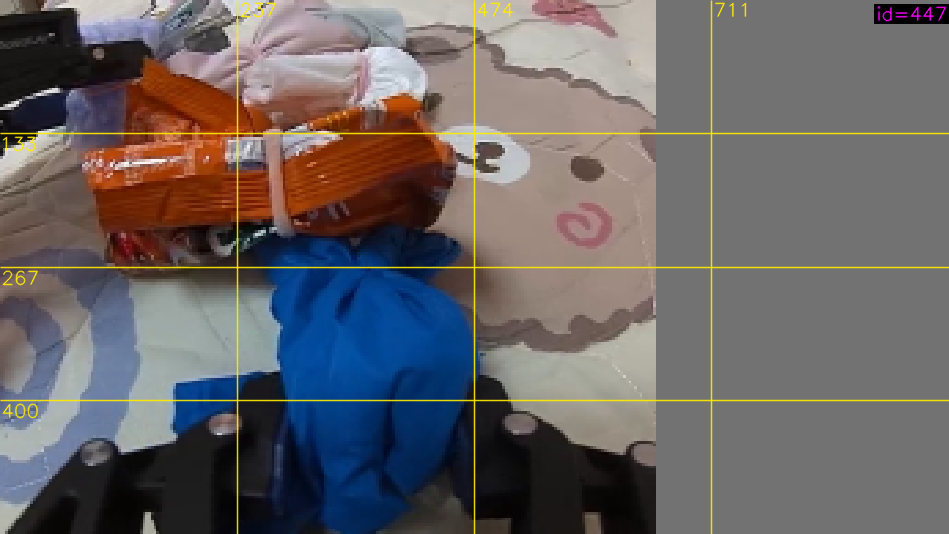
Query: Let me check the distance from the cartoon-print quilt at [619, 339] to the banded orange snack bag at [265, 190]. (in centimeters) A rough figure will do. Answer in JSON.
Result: {"estimate_cm": 12}
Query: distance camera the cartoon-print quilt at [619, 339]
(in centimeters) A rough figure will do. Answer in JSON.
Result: {"estimate_cm": 11}
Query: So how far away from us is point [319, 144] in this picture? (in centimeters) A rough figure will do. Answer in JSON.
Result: {"estimate_cm": 11}
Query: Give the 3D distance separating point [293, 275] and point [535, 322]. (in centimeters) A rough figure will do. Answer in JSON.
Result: {"estimate_cm": 7}
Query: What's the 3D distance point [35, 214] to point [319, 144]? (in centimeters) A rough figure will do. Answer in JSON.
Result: {"estimate_cm": 16}
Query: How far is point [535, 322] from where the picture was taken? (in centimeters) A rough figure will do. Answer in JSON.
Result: {"estimate_cm": 12}
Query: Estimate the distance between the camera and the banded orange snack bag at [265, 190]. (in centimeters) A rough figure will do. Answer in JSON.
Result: {"estimate_cm": 12}
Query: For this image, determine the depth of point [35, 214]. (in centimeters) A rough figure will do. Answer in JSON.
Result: {"estimate_cm": 18}
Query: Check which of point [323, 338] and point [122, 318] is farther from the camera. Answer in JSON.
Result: {"estimate": "point [122, 318]"}
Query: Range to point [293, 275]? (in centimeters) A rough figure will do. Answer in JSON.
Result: {"estimate_cm": 11}
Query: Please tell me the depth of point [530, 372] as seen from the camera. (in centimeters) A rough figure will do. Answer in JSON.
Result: {"estimate_cm": 11}
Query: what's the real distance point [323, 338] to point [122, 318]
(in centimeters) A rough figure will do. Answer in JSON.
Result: {"estimate_cm": 9}
